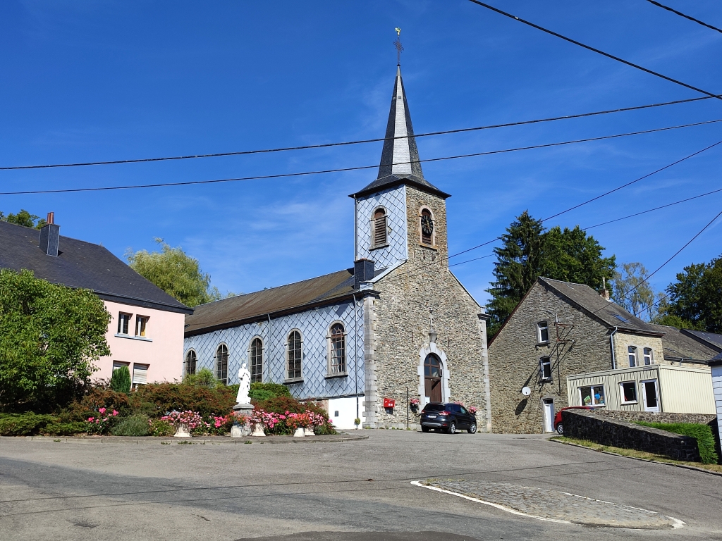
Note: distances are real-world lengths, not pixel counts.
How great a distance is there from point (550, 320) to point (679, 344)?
9.02 meters

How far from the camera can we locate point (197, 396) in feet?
69.6

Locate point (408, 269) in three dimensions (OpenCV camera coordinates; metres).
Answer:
(2.26, -0.05, 33.38)

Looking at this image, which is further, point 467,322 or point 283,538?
point 467,322

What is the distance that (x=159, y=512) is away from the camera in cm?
855

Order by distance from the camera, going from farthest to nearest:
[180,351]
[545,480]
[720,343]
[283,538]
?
1. [720,343]
2. [180,351]
3. [545,480]
4. [283,538]

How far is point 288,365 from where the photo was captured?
34.2 m

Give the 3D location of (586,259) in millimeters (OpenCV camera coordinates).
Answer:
(17531, -850, 54625)

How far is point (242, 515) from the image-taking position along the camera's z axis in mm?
8727

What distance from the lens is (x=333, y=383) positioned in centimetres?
3161

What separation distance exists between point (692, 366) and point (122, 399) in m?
32.0

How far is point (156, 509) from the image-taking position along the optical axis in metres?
8.72

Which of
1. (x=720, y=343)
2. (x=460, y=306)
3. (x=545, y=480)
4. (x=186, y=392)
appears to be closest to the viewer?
(x=545, y=480)

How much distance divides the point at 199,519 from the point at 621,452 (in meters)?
14.2

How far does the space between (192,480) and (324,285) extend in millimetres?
24939

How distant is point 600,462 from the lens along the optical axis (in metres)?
17.3

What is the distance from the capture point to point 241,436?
19969 millimetres

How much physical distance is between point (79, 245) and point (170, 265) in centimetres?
1380

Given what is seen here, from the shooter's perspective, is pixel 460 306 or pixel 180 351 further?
pixel 460 306

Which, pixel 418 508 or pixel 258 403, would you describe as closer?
pixel 418 508

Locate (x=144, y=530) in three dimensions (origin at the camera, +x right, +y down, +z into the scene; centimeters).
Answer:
(-235, 283, 764)

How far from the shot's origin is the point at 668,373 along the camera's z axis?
96.6 ft

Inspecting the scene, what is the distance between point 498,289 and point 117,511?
45.6 m
